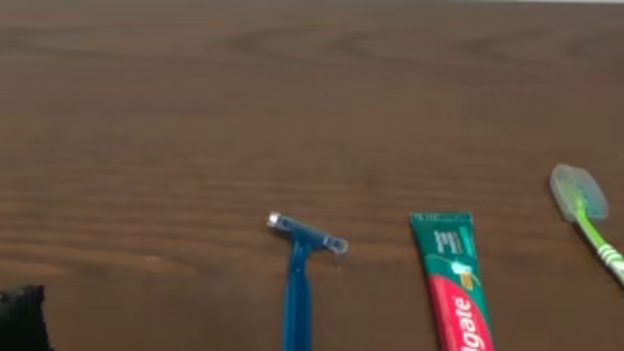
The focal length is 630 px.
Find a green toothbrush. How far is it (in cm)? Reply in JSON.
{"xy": [578, 194], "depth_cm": 36.7}
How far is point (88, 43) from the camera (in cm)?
52.4
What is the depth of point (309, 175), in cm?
38.9
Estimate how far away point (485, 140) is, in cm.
42.8
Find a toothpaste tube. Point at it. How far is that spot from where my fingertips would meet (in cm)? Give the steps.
Where the fingertips would meet: at (327, 314), depth ≈ 9.5 cm
Toothpaste tube: at (440, 227), depth ≈ 34.1 cm
Forward = object depth - fingertip depth = 34.1 - 9.5 = 24.6 cm
Right of the fingertips ≈ 5.9 cm
Down from the fingertips ≈ 4.0 cm
Distance = √(forward² + right² + down²) = √(24.6² + 5.9² + 4.0²) = 25.6 cm
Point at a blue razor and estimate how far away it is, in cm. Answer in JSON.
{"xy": [307, 237], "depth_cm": 33.9}
